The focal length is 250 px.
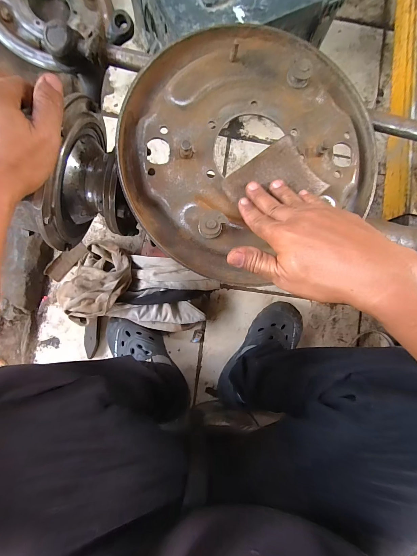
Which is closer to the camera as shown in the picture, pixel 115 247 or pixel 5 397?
pixel 5 397

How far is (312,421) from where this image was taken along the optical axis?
30.0cm

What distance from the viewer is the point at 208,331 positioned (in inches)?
25.20

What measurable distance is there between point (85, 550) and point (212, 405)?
41.3 cm

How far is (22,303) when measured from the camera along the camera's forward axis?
1.922ft

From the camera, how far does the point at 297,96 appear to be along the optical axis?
29.6cm

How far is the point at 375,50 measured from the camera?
2.250 ft

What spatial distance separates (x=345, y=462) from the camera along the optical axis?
0.842 ft

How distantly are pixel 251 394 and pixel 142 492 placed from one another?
27.2 centimetres

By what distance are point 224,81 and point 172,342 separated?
0.526m

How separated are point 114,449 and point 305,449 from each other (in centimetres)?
21.4

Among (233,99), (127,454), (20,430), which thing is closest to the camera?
(20,430)

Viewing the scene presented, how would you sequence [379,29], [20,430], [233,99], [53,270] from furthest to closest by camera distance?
1. [379,29]
2. [53,270]
3. [233,99]
4. [20,430]

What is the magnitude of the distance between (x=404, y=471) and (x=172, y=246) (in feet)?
1.006

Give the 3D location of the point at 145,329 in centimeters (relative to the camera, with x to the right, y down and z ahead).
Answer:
(-14.4, 11.7, 57.1)

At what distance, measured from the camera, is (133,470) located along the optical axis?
0.258 meters

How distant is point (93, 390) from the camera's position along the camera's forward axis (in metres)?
0.258

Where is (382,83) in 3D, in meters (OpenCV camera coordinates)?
(0.481, -0.538, 0.694)

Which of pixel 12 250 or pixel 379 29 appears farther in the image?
pixel 379 29

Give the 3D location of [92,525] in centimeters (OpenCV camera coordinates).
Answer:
(-10.5, 22.3, 22.6)

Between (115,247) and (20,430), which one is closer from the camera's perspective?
(20,430)

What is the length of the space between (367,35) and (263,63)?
2.267 ft

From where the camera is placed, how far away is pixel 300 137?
298 mm
